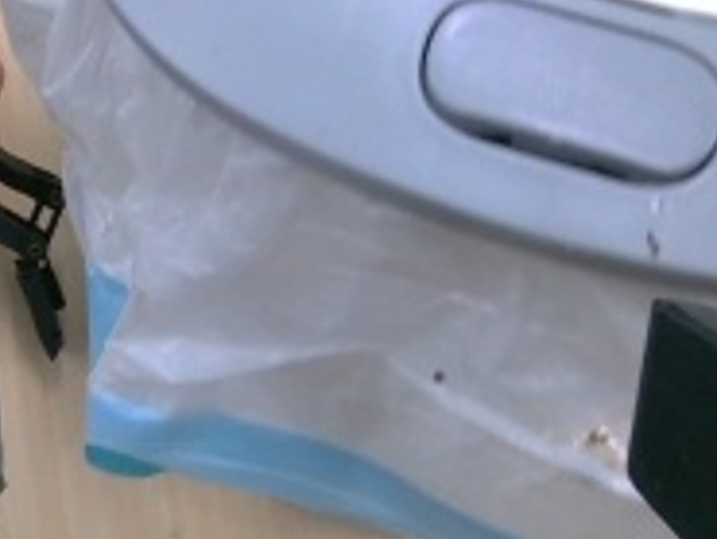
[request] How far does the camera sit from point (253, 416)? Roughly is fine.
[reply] 18 centimeters.
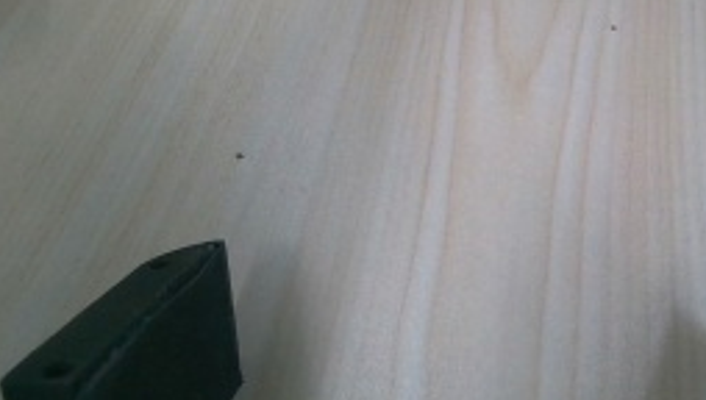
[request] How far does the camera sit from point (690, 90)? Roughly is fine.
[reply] 12 centimeters.
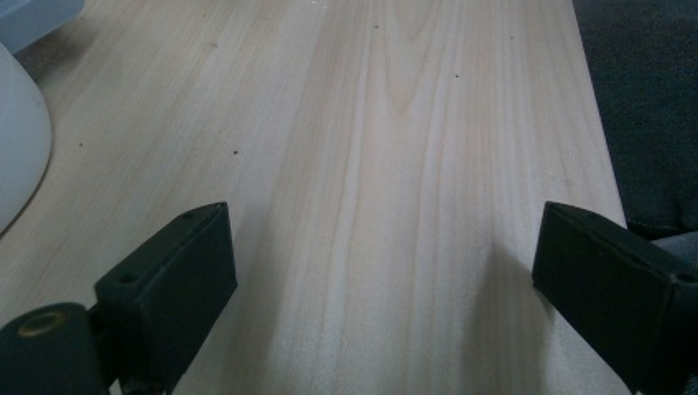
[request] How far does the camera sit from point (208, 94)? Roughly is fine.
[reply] 13 centimeters.
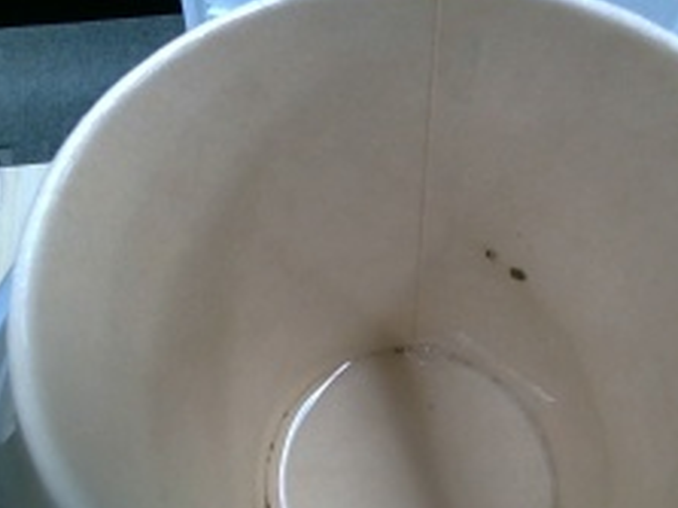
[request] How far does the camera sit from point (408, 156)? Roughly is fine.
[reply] 13 centimeters.
